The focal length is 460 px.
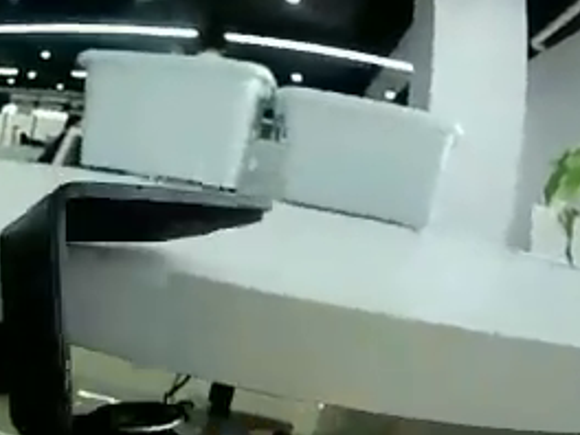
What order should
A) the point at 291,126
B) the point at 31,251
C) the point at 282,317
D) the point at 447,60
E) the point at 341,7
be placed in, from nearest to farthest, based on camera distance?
the point at 31,251 → the point at 282,317 → the point at 291,126 → the point at 447,60 → the point at 341,7

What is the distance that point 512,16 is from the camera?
2.88 meters

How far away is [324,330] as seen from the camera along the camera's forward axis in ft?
0.33

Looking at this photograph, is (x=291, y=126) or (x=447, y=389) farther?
(x=291, y=126)

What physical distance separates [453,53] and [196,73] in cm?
250.0

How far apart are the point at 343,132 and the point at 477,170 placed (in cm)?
228.9

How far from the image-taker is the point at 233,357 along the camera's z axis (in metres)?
0.10

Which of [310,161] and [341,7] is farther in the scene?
[341,7]

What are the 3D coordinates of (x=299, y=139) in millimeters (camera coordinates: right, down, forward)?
(24, -160, 965)

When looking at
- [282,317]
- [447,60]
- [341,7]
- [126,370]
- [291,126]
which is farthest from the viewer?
[341,7]

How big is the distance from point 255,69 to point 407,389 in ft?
3.02

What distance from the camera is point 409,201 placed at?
0.98m

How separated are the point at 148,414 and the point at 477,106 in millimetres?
3202

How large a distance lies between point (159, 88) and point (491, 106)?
2611mm

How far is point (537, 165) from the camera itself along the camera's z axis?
372.6cm

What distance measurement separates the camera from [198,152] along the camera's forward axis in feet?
3.20

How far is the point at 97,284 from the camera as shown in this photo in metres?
0.10

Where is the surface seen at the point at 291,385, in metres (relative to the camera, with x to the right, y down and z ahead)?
(0.002, 0.037, 0.100)

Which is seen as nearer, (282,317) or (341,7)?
(282,317)

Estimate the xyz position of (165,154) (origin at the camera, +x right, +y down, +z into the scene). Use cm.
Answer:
(-26.5, -13.7, 97.9)

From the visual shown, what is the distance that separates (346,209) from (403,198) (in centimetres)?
12.6

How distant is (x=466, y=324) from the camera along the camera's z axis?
0.11 meters

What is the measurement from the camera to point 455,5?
2890mm
